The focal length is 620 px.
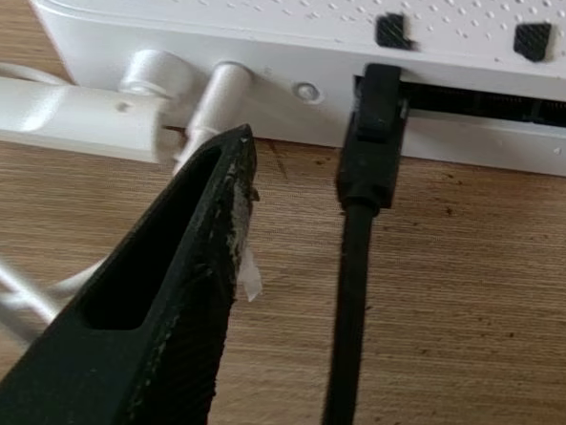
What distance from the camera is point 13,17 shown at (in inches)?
7.47

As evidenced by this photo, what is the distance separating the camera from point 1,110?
0.445 ft

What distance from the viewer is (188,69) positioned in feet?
0.450

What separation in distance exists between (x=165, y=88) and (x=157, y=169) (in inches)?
1.17

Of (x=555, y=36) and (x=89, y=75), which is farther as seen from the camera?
(x=89, y=75)

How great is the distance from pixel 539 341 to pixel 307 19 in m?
0.080

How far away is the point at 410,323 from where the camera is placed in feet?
0.407

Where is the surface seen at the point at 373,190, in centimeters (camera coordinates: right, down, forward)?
(1.6, -0.4, 11.3)

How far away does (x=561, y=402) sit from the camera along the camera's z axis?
0.369 feet

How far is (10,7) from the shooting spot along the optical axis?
192mm

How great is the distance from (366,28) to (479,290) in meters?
0.059

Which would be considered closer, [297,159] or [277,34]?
[277,34]

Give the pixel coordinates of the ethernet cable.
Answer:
[353,280]

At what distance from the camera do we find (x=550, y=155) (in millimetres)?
133

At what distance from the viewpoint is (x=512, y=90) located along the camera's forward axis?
12.1 cm

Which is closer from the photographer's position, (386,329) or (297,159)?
(386,329)

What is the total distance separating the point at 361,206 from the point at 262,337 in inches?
1.37

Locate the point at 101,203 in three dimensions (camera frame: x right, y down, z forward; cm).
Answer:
(-3.9, -0.2, 15.0)
